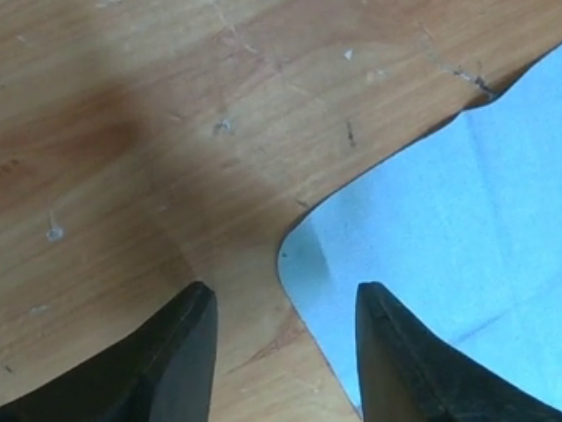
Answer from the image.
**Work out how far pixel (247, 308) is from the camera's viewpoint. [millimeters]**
159 millimeters.

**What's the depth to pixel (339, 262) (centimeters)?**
16 centimeters.

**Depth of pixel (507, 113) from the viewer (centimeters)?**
17 centimeters.

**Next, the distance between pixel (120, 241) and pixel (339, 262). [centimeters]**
5 centimeters.

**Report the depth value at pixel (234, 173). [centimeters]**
14 centimeters.

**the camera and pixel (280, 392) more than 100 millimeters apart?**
Yes.

